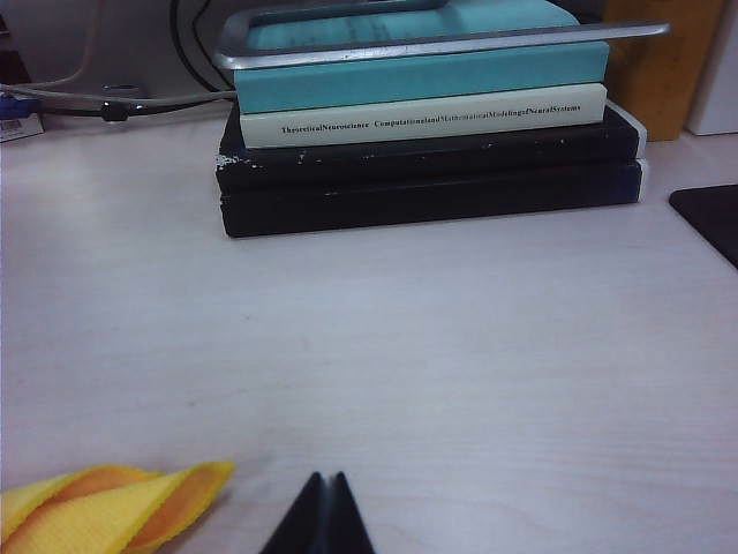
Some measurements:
Cropping away the upper part of the picture bit by bit, which of the books or the rag is the last to remain?

The rag.

Swinging the camera right or left: which one points it more away from the rag?

Right.

Cutting a strip off one side of this photo to lose the rag but keep the books, which side should I cut, right or left?

Left.

